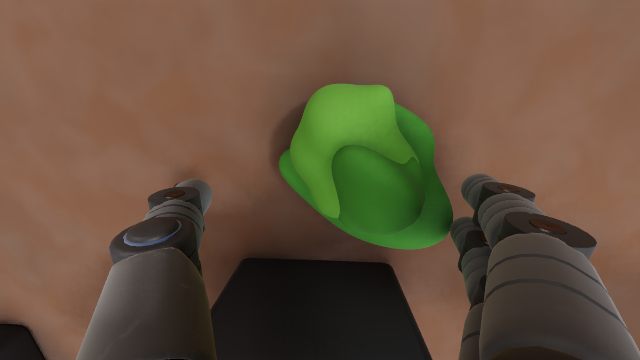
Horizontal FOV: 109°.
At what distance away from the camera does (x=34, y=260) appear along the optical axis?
244 millimetres

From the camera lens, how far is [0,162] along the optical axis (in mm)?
207

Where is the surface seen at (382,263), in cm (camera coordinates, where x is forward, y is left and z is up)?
(22.2, -6.0, -8.0)

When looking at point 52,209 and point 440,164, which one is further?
point 52,209

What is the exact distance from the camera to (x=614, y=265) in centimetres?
21.8

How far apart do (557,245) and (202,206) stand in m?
0.156

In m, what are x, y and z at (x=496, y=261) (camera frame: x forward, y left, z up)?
(0.070, -0.054, -0.025)

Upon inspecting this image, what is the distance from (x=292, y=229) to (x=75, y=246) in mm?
225

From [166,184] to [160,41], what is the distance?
114 mm

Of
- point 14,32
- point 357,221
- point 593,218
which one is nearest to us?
point 357,221

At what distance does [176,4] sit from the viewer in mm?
161

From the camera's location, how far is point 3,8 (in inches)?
6.55

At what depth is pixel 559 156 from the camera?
18.6cm

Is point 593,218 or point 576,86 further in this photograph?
point 593,218

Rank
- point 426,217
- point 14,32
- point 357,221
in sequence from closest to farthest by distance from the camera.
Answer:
point 357,221 → point 426,217 → point 14,32

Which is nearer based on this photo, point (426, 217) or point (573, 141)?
point (426, 217)

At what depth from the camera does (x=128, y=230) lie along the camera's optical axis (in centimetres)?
8.5

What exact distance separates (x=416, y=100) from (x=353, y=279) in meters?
0.156

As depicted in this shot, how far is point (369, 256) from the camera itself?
22.6cm

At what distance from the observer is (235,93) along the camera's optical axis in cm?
18.0

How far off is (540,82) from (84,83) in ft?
1.136

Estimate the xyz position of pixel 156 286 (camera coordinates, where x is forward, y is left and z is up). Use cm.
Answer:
(6.3, 4.5, -2.9)

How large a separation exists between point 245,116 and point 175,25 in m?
0.077
